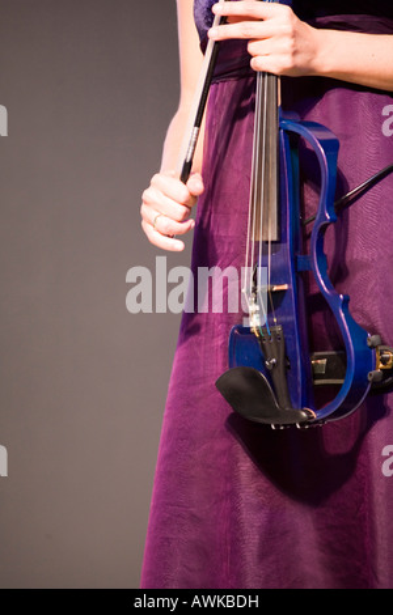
distance from camera to the violin body? Reply in plain English.
4.0 ft, roughly.
Could you estimate how far the black chin rest is from the camera? Reply in plain English.
3.9 ft.
Please tell me the depth of the surface at (258,356) as seen from the camera. Reply in plain English.
The camera is 4.0 ft from the surface at (258,356).
Measure the violin body located at (284,343) to the black chin rest located at (257,398), straight line. Reply in plain English.
About 0.2 ft.
